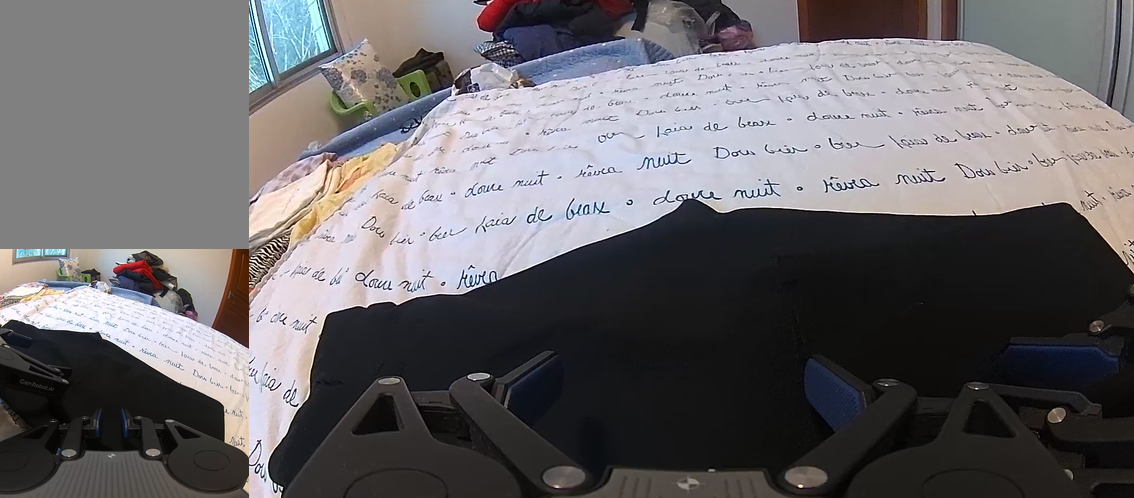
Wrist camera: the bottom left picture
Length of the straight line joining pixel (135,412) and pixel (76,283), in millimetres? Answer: 1411 mm
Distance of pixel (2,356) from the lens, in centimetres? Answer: 10.5 cm
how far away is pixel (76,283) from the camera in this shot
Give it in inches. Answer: 44.6 in
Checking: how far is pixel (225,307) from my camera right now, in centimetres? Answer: 167.6 cm
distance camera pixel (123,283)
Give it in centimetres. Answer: 156.5 cm
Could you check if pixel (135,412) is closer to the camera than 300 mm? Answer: yes
